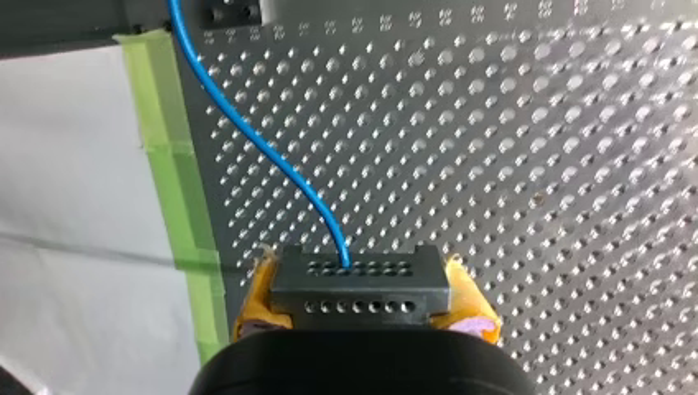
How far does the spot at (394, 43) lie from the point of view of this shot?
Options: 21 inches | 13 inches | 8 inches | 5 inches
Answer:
13 inches
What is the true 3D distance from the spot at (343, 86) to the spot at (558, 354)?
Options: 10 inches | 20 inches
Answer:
10 inches
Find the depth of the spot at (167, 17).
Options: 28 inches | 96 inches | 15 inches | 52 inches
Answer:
15 inches
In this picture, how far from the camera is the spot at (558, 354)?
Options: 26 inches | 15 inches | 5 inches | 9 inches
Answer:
15 inches
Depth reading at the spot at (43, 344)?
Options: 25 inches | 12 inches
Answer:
25 inches
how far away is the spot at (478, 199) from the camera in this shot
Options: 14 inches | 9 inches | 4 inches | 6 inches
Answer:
14 inches
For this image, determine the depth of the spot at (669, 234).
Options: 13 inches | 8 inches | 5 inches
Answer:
13 inches
